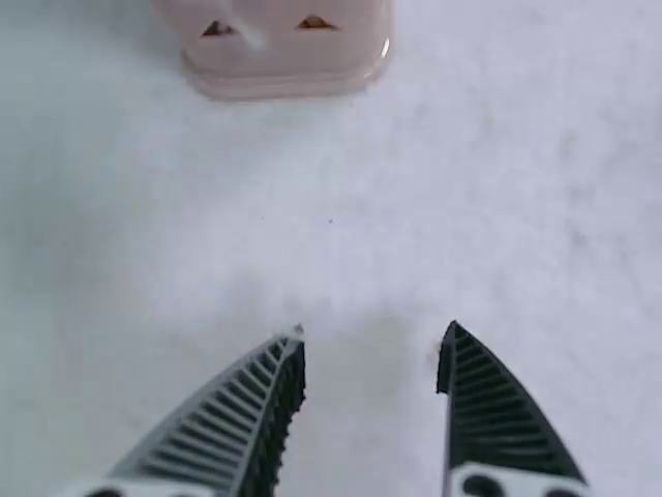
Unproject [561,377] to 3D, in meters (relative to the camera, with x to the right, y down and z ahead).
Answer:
(0.077, 0.040, 0.159)

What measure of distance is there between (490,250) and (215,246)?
103 mm

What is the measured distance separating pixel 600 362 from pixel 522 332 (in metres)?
0.026

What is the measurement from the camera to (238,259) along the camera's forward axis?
18.0 cm

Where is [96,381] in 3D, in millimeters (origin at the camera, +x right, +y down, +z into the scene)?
(-90, 46, 180)

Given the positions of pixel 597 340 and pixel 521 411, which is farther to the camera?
pixel 597 340

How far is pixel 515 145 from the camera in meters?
0.173

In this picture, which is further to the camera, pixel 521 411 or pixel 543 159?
pixel 543 159

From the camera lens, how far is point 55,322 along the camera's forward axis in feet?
0.606

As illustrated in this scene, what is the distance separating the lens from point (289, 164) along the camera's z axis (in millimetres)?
183

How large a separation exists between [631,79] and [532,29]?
0.040 m

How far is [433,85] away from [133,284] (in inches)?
5.49

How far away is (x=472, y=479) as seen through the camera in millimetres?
76

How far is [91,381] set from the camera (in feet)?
0.590

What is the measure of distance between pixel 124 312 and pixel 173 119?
8.0 cm

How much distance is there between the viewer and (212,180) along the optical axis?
0.610 ft

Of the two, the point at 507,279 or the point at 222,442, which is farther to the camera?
the point at 507,279

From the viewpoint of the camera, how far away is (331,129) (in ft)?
0.599

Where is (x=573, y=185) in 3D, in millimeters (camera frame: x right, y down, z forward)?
(86, -27, 168)

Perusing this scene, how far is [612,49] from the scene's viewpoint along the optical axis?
173 millimetres

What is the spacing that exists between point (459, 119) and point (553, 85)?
36mm
